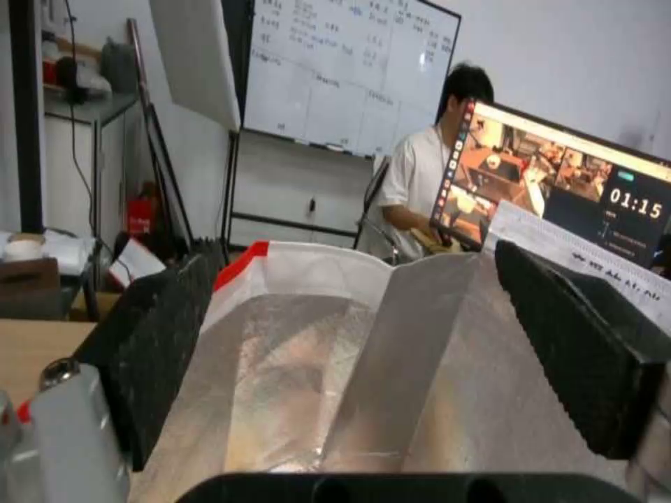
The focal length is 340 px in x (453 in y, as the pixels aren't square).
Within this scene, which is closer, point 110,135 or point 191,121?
point 110,135

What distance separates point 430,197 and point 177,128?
77.52 inches

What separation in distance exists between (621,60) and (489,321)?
14.220ft

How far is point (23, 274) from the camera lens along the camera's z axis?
2.682 feet

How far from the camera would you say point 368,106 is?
2.797 m

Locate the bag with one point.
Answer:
[314,362]

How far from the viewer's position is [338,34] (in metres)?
2.539

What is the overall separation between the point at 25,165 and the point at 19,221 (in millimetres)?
144

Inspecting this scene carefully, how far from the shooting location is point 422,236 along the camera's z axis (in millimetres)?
1497

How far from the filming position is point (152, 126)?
7.876 ft

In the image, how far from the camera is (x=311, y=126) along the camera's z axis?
106.17 inches

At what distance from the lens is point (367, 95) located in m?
2.768

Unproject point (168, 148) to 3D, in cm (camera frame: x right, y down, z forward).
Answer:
(-130.4, -59.8, 263.7)

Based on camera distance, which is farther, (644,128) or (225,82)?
(644,128)

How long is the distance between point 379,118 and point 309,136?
61.9cm

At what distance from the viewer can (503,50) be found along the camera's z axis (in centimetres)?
303.2

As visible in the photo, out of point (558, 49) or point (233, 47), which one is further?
point (558, 49)

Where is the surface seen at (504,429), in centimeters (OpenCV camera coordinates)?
(12.0, 9.6, 24.3)
